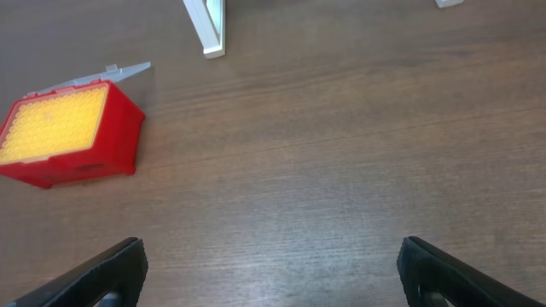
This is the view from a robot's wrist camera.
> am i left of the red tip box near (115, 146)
no
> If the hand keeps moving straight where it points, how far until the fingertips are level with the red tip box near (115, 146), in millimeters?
174 mm along the approach axis.
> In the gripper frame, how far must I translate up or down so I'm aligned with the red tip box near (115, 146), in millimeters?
Go 50 mm down.
